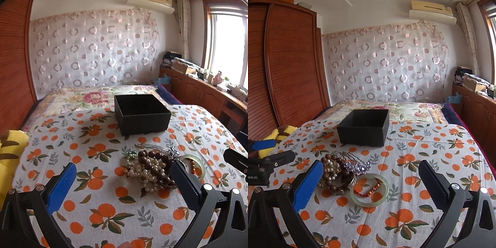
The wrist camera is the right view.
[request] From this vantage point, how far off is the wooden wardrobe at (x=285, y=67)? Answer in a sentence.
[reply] The depth is 29.4 inches.
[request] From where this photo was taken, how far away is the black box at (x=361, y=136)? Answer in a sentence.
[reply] I'd say 11.8 inches.
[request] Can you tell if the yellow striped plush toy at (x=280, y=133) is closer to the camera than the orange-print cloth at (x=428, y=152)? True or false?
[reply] false
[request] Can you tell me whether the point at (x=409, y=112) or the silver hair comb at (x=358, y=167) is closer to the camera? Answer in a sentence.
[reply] The nearer one is the silver hair comb at (x=358, y=167).
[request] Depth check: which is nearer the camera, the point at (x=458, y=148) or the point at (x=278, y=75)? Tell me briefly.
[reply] The point at (x=458, y=148), I think.
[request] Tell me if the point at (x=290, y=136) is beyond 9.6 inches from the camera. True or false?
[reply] true
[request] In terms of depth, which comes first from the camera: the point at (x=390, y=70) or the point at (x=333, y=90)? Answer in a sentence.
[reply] That would be the point at (x=390, y=70).
